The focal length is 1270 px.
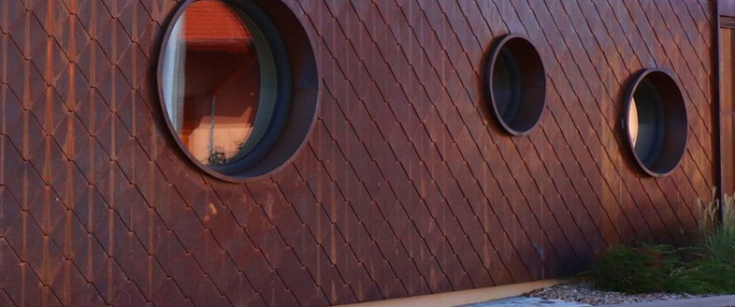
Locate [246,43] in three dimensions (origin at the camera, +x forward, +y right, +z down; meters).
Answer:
(9.55, -0.89, -0.82)

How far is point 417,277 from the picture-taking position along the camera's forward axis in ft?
34.1

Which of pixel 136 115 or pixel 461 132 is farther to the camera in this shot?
pixel 461 132

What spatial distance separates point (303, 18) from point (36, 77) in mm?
2233

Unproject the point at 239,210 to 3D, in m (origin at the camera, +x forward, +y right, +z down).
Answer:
(9.09, -0.88, 0.39)

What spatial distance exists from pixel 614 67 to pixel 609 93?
276 millimetres

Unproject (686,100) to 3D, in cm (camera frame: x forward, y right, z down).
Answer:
(1291, 332, -54)

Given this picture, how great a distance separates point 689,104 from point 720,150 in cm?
66

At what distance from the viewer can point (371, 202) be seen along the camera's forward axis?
397 inches

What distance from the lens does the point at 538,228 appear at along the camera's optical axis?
1146 centimetres

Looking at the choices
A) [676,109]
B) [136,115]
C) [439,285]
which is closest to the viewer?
[136,115]

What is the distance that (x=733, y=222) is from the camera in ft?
40.9

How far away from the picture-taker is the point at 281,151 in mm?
9533

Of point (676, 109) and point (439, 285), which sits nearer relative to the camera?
point (439, 285)

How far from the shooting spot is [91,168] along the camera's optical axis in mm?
8315

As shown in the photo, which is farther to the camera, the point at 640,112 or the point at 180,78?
the point at 640,112

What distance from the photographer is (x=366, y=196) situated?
10.0 metres

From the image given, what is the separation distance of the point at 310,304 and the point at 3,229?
251cm

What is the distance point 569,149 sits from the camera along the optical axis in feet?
38.6

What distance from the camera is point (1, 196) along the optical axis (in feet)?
25.9

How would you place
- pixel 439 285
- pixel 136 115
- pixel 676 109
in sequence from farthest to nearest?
1. pixel 676 109
2. pixel 439 285
3. pixel 136 115

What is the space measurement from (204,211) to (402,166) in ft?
6.68

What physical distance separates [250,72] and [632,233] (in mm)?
4706
